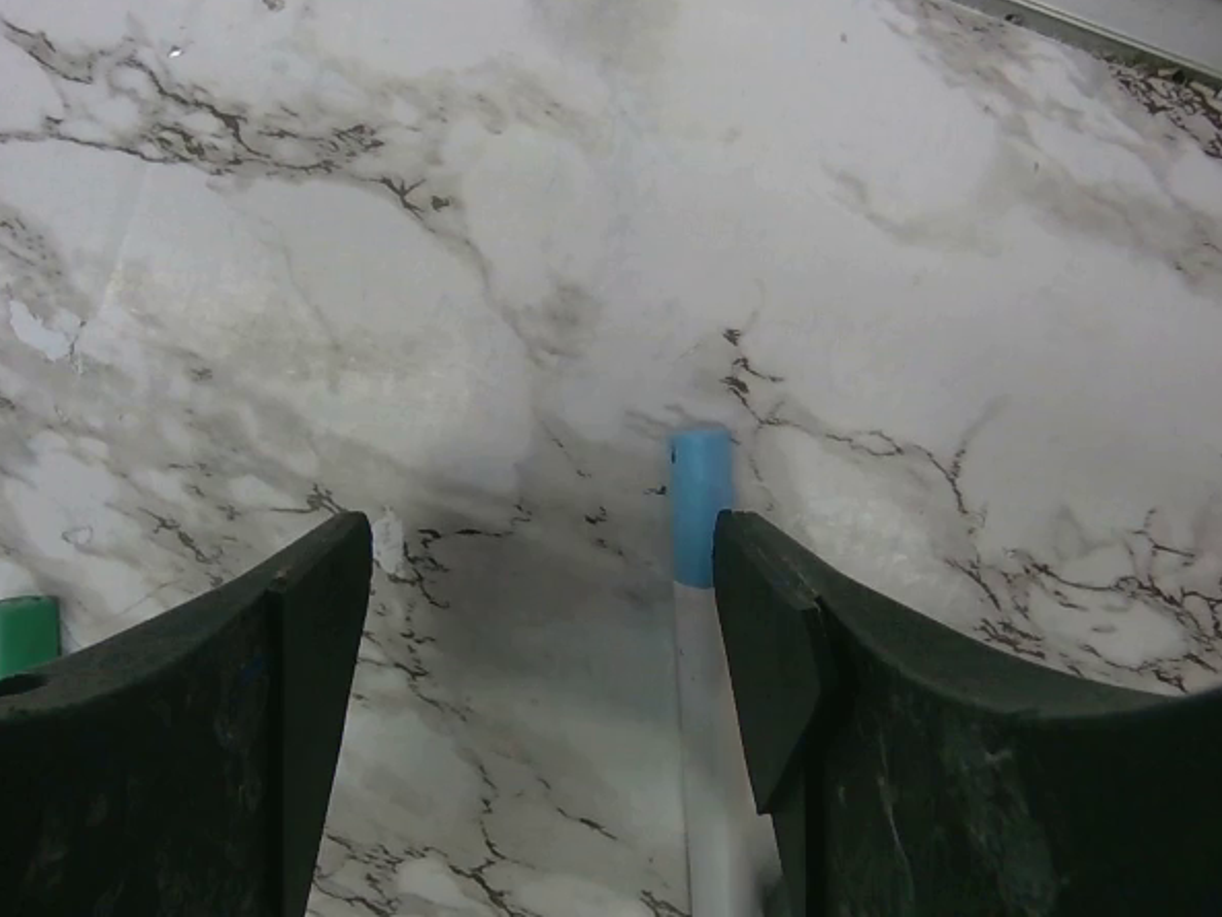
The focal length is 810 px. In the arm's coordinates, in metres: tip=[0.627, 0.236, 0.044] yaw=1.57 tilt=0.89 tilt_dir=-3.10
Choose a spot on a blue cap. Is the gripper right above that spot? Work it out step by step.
Blue cap: pixel (699, 503)
Where the gripper would land: (548, 515)
Error right in the picture ~ 0.030 m
Error up in the picture ~ 0.003 m
Picture right, in the arm's axes = (cos(yaw), sin(yaw)) = (cos(1.57), sin(1.57)) = (0.001, 1.000)
Picture up, in the arm's axes = (-sin(yaw), cos(yaw)) = (-1.000, 0.001)
Move = error right * picture right + error up * picture up = 0.030 * (0.001, 1.000) + 0.003 * (-1.000, 0.001) = (-0.003, 0.030) m
New position = tip + move = (0.627, 0.236) + (-0.003, 0.030) = (0.624, 0.266) m
Distance to move = sqrt((-0.003)**2 + 0.030**2) = 0.030 m
Lined up (within 0.02 m)? 0.030 >= 0.02, so no
